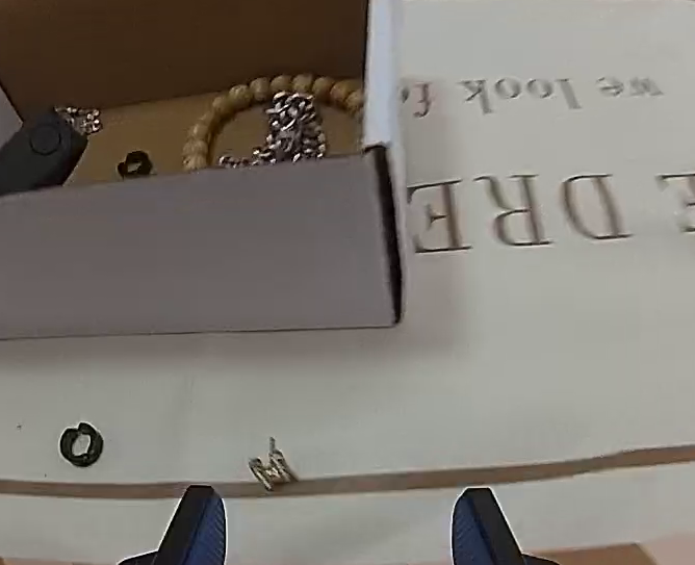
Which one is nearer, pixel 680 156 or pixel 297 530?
pixel 297 530

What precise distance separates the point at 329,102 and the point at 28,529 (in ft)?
0.608

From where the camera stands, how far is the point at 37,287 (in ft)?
0.574

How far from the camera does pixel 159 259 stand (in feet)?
0.530

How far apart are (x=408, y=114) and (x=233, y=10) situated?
78 mm

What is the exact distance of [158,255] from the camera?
6.28 inches

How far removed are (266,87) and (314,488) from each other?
6.19 inches

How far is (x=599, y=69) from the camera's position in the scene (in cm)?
24.5

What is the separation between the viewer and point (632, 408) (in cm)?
16.5

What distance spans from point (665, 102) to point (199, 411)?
0.211 m

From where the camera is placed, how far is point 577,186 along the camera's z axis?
21.0 cm

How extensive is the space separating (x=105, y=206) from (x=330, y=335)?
77 mm

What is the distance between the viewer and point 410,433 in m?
0.170

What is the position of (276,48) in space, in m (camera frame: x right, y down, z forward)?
(-0.028, -0.093, 0.242)

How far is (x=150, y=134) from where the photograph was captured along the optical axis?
0.252 m

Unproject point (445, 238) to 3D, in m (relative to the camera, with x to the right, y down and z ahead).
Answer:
(0.031, -0.014, 0.204)

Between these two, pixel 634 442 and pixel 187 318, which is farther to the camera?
pixel 187 318

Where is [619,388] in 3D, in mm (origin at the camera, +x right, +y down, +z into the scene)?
(77, 29, 169)

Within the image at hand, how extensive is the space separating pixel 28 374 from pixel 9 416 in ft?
0.053

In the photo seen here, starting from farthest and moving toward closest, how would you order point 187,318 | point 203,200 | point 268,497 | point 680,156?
1. point 680,156
2. point 187,318
3. point 268,497
4. point 203,200

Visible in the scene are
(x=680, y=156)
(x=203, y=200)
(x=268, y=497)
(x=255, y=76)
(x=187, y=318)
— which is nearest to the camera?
(x=203, y=200)

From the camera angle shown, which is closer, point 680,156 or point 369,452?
point 369,452

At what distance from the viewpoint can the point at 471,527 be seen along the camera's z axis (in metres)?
0.097
